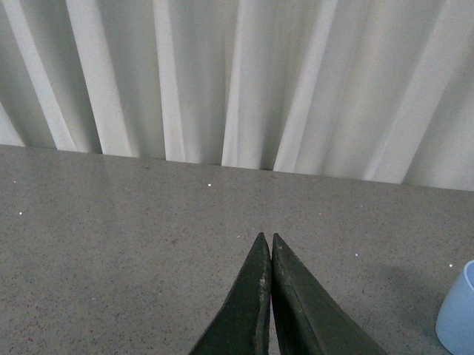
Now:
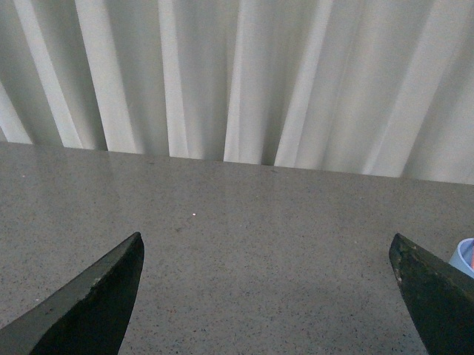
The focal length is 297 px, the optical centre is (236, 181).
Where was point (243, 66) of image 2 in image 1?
[241, 70]
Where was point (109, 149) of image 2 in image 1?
[104, 153]
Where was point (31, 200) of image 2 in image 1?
[22, 207]
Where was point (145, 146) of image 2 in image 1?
[141, 149]
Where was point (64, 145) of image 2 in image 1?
[58, 148]
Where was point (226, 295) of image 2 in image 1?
hidden
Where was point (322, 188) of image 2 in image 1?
[322, 195]
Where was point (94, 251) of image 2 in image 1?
[87, 264]
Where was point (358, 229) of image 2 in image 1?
[359, 240]
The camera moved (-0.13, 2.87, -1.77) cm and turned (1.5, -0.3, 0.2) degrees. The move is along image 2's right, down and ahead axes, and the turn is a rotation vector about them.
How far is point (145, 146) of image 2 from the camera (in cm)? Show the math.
In image 1: (141, 149)
Lens distortion: small
Without the rotation = (141, 149) rotated by (-1.5, 0.3, -0.2) degrees = (143, 157)
Disparity in y = 157 − 146 = 11 px
Pixels from centre = 157 − 181 = -24 px
Depth = (focal length × move down − pixels from centre × move ahead) / disparity = (297 × 2.87 − (-24) × (-1.77)) / 11 = (852.39 − 42.48) / 11 = 809.91 / 11 = 73.6 cm
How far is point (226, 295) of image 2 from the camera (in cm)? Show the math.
In image 1: hidden, so can't triangulate
Depth ≈ 38.6 cm
